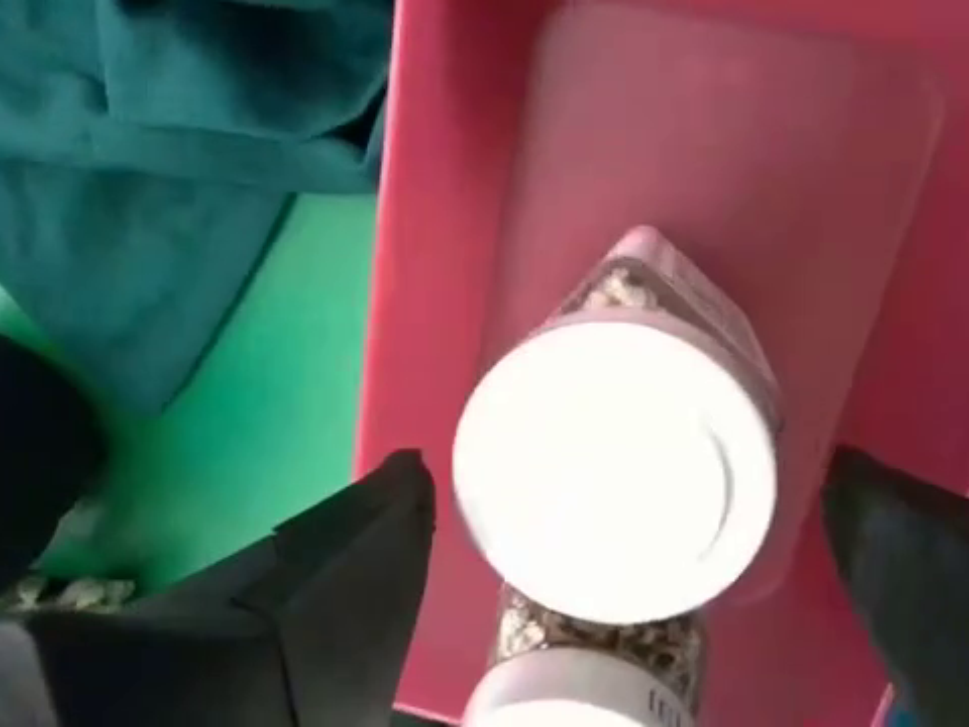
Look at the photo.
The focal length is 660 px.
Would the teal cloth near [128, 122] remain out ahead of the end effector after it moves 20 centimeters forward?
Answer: No
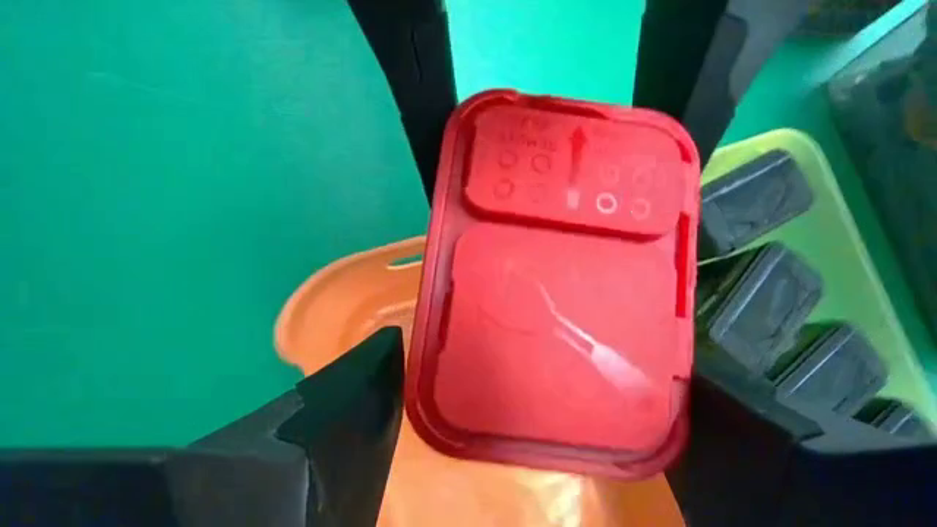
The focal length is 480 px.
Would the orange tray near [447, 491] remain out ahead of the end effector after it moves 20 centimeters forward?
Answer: No
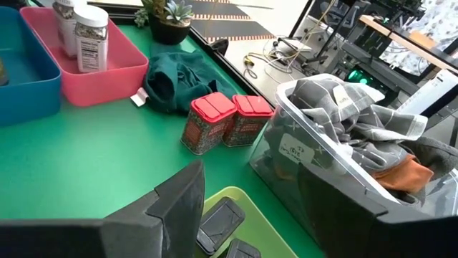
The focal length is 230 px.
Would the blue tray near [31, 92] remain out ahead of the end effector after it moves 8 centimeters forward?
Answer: Yes
